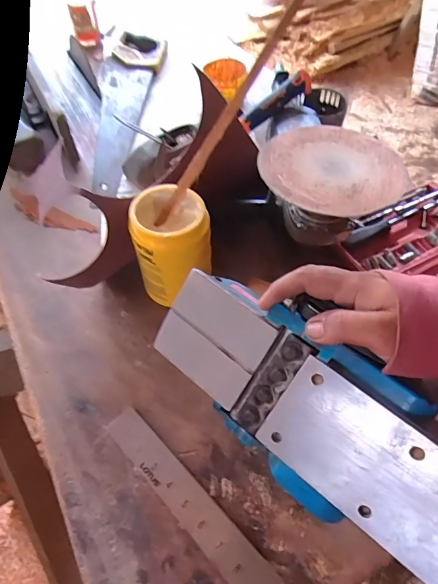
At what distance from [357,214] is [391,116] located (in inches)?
79.63

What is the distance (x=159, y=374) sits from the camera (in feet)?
1.589

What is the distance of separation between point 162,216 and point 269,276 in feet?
0.645

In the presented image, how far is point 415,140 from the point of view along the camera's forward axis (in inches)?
77.08

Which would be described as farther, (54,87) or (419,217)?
(54,87)

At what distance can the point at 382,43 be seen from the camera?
2.321 metres

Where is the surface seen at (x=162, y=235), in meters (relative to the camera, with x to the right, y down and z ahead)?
(-0.062, -0.062, 0.424)

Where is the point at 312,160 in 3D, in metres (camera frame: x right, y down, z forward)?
(0.116, -0.164, 0.482)

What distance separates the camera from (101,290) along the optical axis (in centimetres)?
55.7

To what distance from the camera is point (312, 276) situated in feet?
1.043

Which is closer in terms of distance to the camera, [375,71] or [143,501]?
[143,501]

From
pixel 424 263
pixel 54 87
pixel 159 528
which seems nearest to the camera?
pixel 159 528

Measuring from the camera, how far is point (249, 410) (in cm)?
36.7

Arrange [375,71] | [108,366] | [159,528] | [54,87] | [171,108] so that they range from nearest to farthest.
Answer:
[159,528] → [108,366] → [171,108] → [54,87] → [375,71]

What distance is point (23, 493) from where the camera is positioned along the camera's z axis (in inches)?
24.06

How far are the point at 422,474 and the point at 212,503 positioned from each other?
20.7cm

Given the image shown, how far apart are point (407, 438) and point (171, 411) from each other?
0.852 ft

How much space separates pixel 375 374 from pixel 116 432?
11.38 inches

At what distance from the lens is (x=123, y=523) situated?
0.395 meters

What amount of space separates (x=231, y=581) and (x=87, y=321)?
340 mm

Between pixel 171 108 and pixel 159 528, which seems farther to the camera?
pixel 171 108

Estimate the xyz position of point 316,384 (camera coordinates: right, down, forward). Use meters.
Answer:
(0.083, 0.079, 0.329)

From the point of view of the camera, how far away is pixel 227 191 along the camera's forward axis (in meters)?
0.568
